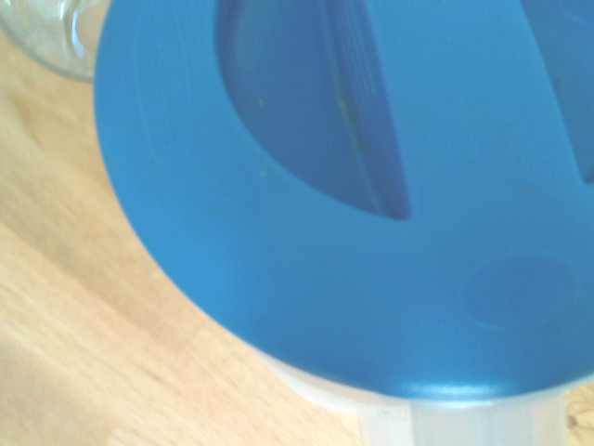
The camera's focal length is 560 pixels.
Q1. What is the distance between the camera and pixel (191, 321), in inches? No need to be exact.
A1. 16in.

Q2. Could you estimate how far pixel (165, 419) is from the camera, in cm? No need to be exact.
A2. 40cm.

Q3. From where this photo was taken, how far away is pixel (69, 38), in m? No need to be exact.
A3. 0.35m.

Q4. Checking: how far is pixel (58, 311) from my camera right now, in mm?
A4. 370mm.

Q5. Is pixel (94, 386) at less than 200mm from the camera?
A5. Nope.

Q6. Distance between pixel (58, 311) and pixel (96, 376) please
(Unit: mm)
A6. 51mm.

